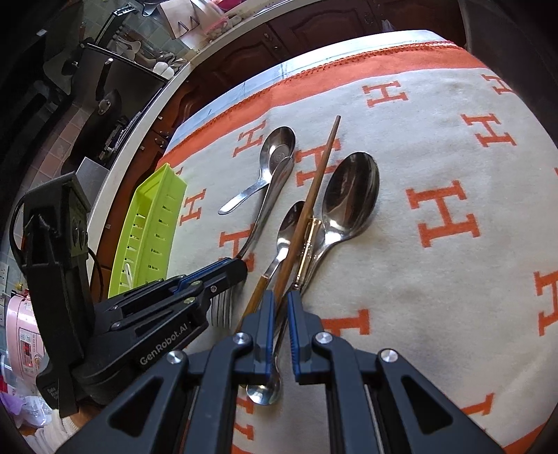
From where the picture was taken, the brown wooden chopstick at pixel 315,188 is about fifteen centimetres away.
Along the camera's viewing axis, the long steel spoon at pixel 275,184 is nineteen centimetres out.
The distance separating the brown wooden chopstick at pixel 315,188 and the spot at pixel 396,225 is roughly six centimetres.
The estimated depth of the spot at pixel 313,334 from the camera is eight centimetres.
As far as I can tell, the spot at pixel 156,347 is eight centimetres from the camera.
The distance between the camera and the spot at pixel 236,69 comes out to sixty-four centimetres.
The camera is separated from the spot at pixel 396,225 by thirteen centimetres.
